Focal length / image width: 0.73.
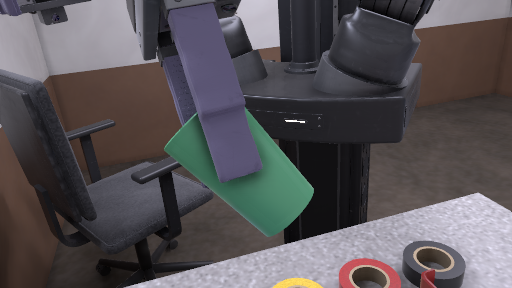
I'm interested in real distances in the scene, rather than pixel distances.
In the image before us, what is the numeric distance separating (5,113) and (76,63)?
1.499 metres

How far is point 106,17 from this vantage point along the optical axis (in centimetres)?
243.5

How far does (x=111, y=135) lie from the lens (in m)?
2.709

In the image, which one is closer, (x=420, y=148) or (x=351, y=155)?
(x=351, y=155)

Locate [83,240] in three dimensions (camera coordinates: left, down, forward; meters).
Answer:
(0.588, 0.329, 1.287)

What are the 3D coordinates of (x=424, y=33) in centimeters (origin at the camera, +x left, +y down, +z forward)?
(-142.3, -93.3, 319.3)

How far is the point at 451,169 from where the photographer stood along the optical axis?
2351 mm

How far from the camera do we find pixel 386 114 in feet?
1.992

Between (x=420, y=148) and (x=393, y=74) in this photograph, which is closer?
(x=393, y=74)

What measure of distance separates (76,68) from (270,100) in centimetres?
223.7

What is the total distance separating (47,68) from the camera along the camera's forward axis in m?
2.438

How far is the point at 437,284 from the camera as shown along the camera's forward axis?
0.388 metres

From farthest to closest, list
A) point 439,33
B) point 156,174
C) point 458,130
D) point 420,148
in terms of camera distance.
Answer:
1. point 439,33
2. point 458,130
3. point 420,148
4. point 156,174

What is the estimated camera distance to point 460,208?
0.526 m

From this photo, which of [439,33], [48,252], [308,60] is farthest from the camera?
[439,33]

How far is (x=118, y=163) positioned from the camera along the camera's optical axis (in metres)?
2.798

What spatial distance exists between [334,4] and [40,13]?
0.567 m

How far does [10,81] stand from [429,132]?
2.743 m

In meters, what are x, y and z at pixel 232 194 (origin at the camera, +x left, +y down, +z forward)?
(0.014, 0.030, 0.226)

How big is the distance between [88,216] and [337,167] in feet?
2.359

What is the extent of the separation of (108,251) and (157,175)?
288mm

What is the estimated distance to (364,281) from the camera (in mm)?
415

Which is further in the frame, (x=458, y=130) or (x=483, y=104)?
(x=483, y=104)
